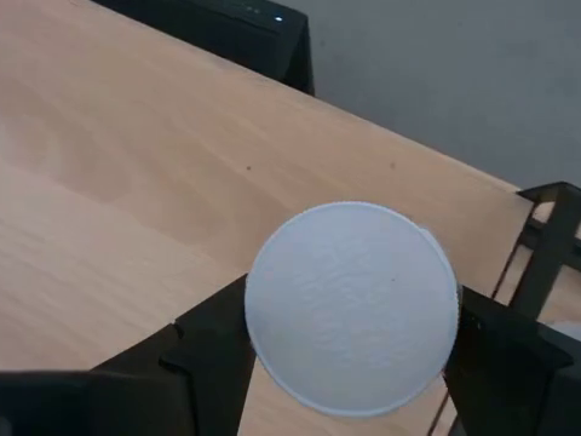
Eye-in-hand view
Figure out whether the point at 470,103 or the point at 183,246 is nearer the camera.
the point at 183,246
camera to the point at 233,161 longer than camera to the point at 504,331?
yes
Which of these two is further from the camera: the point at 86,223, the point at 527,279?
the point at 86,223
